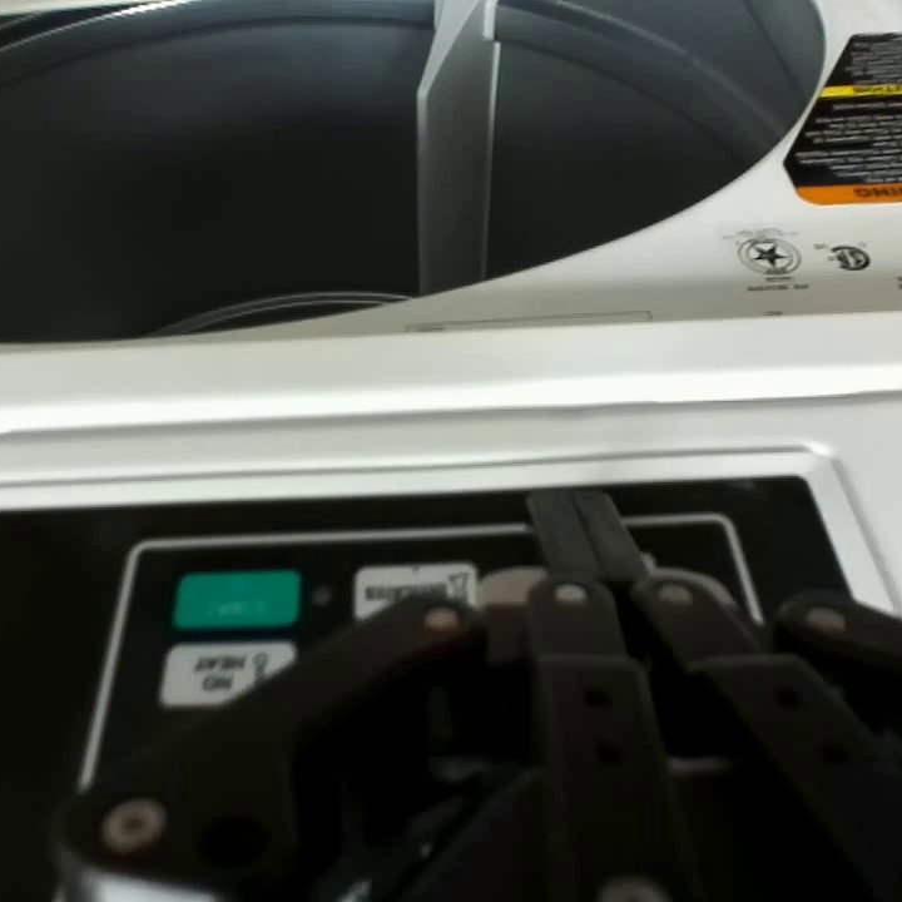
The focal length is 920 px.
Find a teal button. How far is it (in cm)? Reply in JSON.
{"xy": [238, 599], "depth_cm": 17.7}
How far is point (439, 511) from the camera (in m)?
0.189
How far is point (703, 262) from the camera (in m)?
0.269
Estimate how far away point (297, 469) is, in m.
0.198
